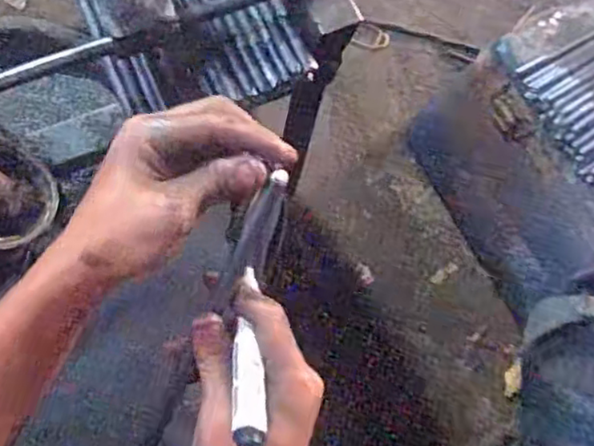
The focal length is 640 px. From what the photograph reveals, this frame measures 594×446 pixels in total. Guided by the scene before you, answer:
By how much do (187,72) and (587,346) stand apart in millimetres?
577

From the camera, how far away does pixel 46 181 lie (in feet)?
1.71

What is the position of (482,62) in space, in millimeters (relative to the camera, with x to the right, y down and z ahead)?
(273, -251, 1029)

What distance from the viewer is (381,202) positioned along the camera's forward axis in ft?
4.11

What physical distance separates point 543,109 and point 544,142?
0.151 ft

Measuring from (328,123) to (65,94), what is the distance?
0.81 metres

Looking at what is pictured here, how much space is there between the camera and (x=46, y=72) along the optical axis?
488 millimetres

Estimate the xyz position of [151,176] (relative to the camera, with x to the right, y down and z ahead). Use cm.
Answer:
(-7.9, -2.6, 33.4)

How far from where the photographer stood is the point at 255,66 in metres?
0.56

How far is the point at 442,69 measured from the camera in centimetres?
143.4

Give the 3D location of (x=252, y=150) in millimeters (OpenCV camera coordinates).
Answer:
(-25, -40, 341)

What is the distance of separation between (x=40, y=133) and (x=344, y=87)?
0.83 metres

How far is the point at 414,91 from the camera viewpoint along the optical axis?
135.6cm

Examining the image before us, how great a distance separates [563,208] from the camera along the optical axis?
99.8 centimetres

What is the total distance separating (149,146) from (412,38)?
1218 mm

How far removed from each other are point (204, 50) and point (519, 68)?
587 millimetres

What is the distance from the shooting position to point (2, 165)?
489 millimetres

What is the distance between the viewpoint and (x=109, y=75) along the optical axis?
52.0 centimetres
